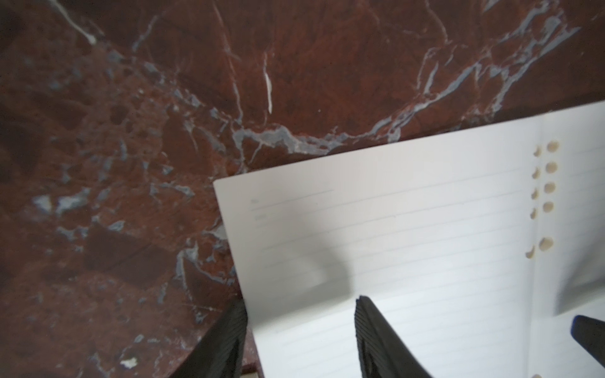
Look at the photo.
(1) Is the spot at (291, 363) further back in the scene than the spot at (135, 61)?
Solution: Yes.
(2) How far from the camera would you say the spot at (475, 173) is?
Solution: About 4.0 inches.
(3) Can you tell me which is farther away, the spot at (76, 97) or the spot at (449, 171)?
Solution: The spot at (449, 171).
(4) So how far away from us is the spot at (86, 179) in this picture?
Solution: About 3.1 inches.
(5) Find the depth of the spot at (354, 156).
Solution: About 3.6 inches.
